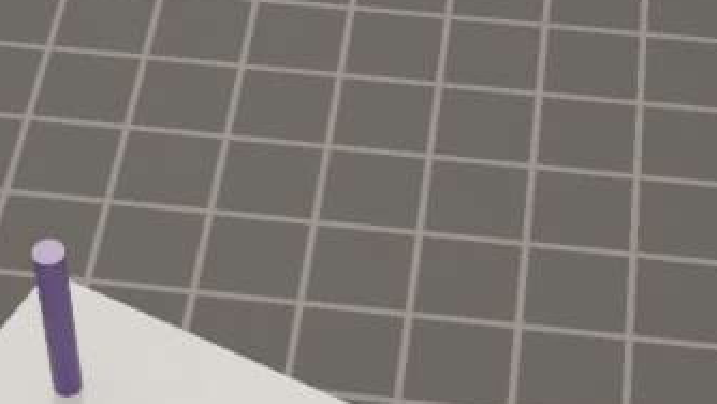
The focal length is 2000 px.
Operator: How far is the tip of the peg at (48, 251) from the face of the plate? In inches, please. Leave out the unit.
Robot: 1.2
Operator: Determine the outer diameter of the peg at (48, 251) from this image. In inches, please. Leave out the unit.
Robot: 0.2
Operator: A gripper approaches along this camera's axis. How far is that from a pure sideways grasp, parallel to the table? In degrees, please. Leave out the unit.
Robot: 48
